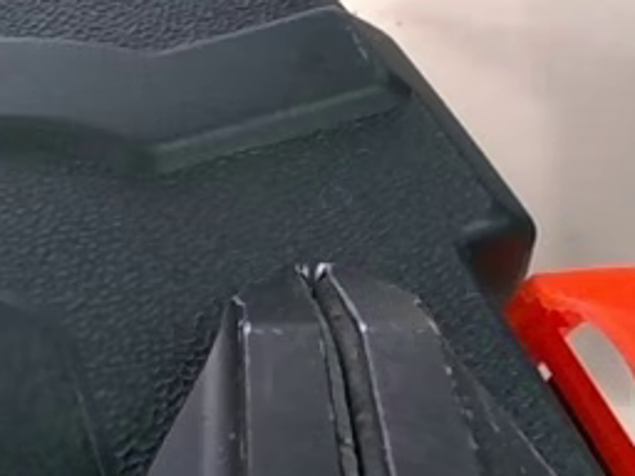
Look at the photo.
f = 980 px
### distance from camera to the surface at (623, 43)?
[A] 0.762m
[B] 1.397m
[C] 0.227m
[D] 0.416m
[C]

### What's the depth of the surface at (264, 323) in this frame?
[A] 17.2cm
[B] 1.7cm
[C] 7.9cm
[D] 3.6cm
[C]

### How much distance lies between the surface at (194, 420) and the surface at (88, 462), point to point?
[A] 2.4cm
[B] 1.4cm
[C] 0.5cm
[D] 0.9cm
[A]

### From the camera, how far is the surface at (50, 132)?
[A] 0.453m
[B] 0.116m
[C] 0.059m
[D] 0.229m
[B]

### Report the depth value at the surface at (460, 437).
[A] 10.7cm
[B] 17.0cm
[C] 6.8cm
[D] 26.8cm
[C]

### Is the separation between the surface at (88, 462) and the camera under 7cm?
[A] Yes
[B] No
[B]

